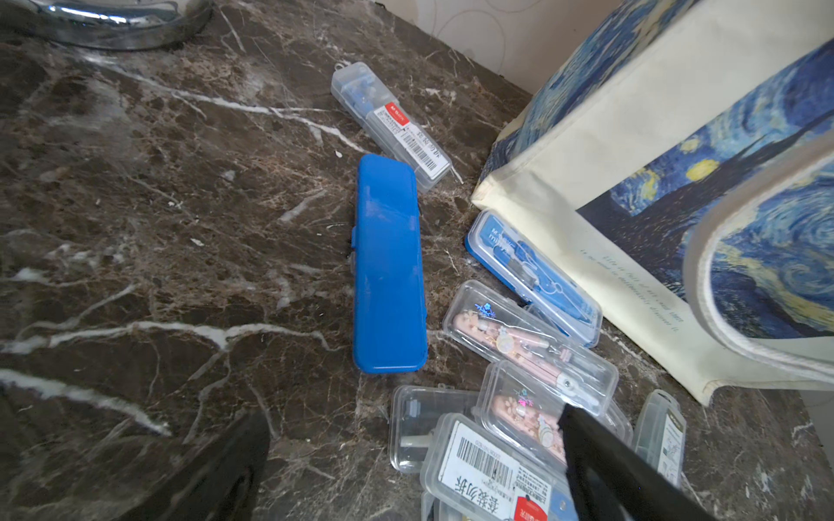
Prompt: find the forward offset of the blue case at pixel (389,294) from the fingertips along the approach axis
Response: The forward offset of the blue case at pixel (389,294) from the gripper's fingertips along the approach axis is 11.0 cm.

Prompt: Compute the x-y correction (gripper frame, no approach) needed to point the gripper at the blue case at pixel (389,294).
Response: In the tool frame, pointing the fingers straight at the blue case at pixel (389,294) calls for a shift of 1.7 cm to the left and 2.4 cm down.

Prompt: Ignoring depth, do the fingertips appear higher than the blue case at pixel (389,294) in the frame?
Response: No.

